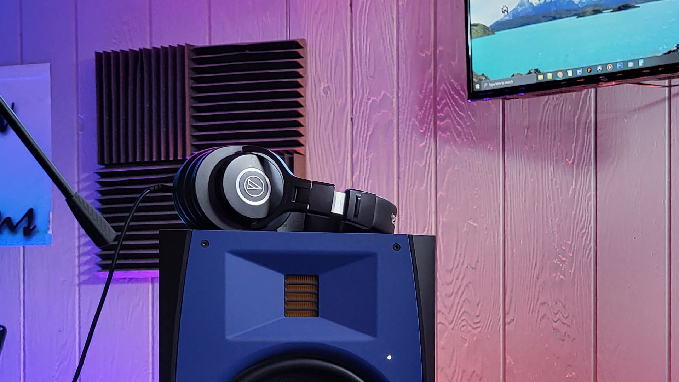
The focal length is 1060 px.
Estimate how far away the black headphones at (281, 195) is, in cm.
107.0
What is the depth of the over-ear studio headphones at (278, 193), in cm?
107.0
